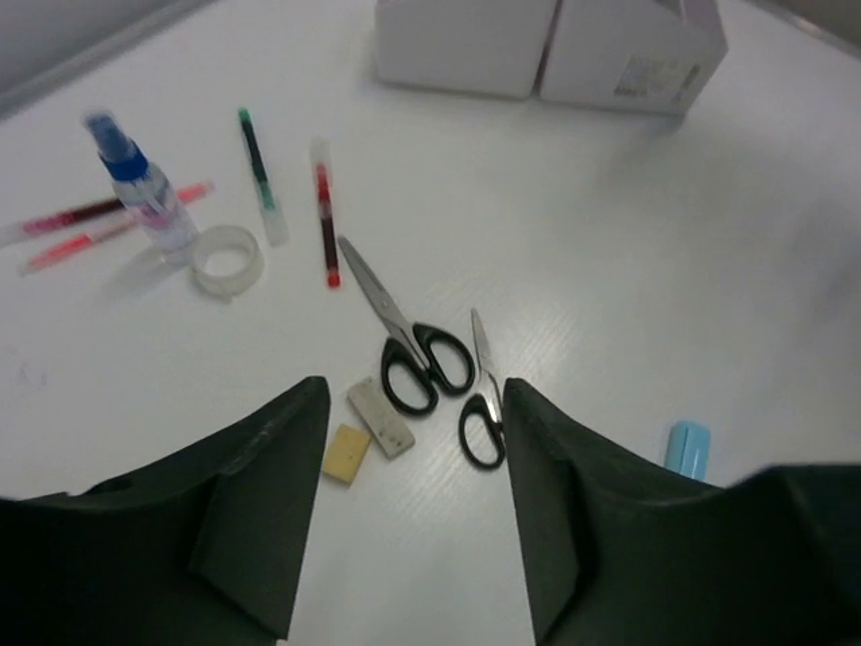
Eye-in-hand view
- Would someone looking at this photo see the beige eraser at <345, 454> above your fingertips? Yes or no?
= No
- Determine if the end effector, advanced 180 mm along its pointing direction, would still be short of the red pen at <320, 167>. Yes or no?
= Yes
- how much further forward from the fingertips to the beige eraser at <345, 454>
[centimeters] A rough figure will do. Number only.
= 7
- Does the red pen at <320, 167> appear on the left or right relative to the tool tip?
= left
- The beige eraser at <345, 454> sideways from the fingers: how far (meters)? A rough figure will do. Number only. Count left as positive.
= 0.05
